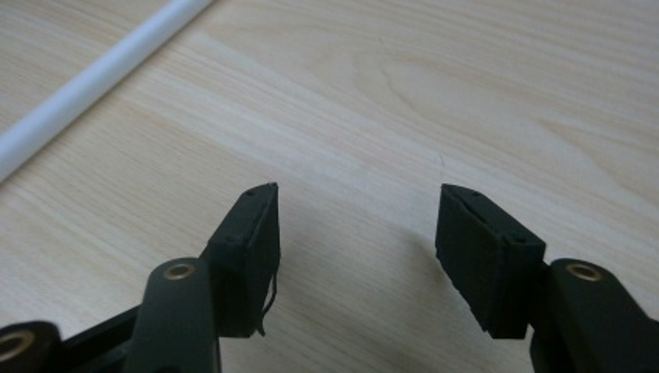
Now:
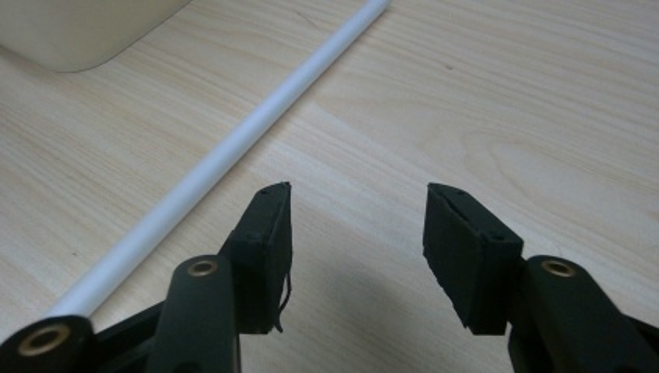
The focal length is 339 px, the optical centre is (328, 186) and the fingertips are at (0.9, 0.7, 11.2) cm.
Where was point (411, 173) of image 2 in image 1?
[296, 93]
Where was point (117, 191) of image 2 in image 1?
out of view
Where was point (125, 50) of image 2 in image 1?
out of view
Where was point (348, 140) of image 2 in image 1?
[234, 66]
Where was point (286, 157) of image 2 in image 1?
[166, 85]
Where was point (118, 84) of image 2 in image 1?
out of view
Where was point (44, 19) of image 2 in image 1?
out of view
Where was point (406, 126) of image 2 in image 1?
[297, 49]
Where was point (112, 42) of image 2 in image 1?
out of view
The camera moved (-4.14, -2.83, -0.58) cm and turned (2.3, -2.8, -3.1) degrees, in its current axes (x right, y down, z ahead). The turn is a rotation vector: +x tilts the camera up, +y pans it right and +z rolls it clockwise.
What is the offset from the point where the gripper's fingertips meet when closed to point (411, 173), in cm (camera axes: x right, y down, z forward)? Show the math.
Same point in image 1: (296, 93)
Lens distortion: small
With the camera's turn undone = (296, 93) rotated by (-2.3, 2.8, 3.1) degrees = (318, 107)
Shift in x = 318 - 411 = -93 px
Pixels from centre = 318 - 328 = -10 px
Depth = (focal length * move right - pixels from centre * move ahead) / shift = (339 * (-4.14) - (-10) * (-0.58)) / (-93) = (-1403.46 - 5.8) / (-93) = -1409.26 / (-93) = 15.2 cm
Right of the camera = (x - centre x) * depth / focal length = (411 - 328) * 15.2 / 339 = 3.7 cm
Down from the camera = (y - centre y) * depth / focal length = (173 - 186) * 15.2 / 339 = -0.6 cm
From the fingertips = (right, down, depth) - fingertips = (3.7, -0.6, 15.2) - (0.9, 0.7, 11.2) = (2.8, -1.3, 4.0) cm
Is that point where the fingertips would close? no
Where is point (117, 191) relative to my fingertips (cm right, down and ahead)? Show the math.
Same point in image 1: out of view, so can't triangulate
Depth by eye ~ 14.8 cm
Right of the camera = (x - centre x) * depth / focal length = (117 - 328) * 14.8 / 339 = -9.2 cm
Down from the camera = (y - centre y) * depth / focal length = (191 - 186) * 14.8 / 339 = 0.2 cm
From the fingertips = (right, down, depth) - fingertips = (-9.2, 0.2, 14.8) - (0.9, 0.7, 11.2) = (-10.1, -0.5, 3.6) cm
Is that point where the fingertips would close? no
